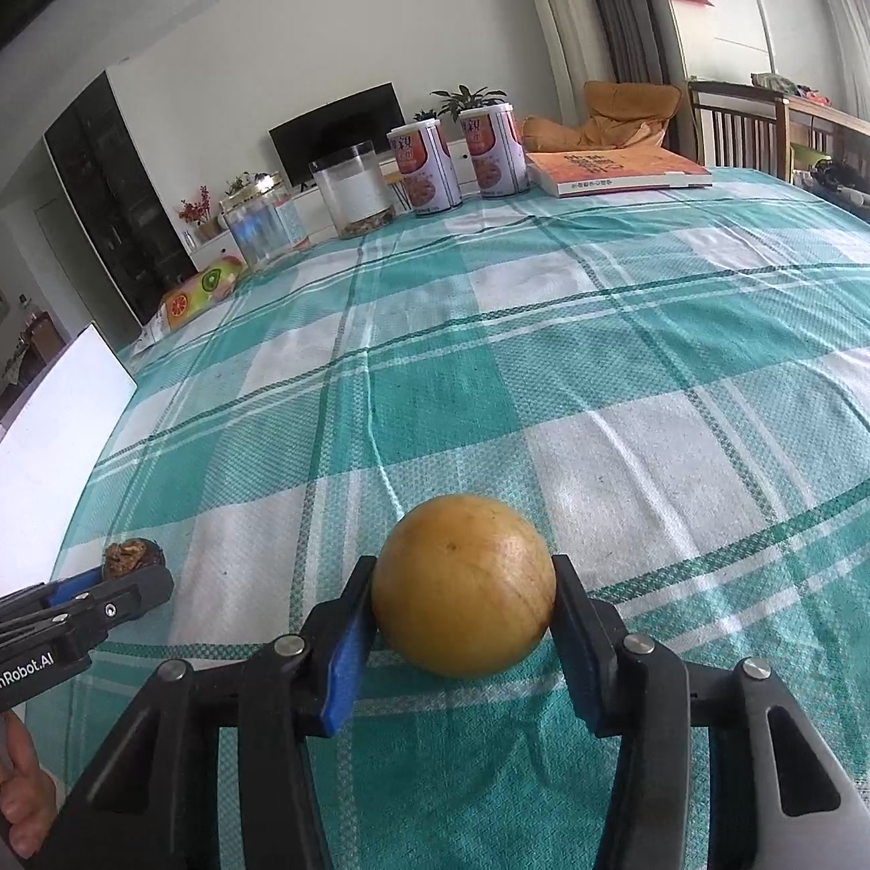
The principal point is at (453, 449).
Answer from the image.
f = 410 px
Could you estimate the x, y, z coordinates of the orange book relative to the camera? I'd like them in cm, and the axes are x right, y down, z forward.
=> (11.5, -32.2, 37.1)
